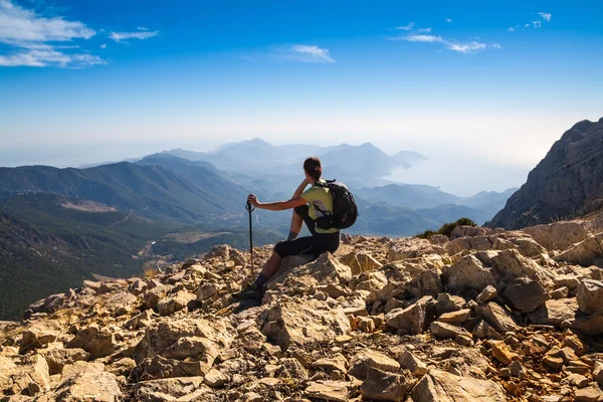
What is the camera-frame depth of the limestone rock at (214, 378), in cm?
434.4
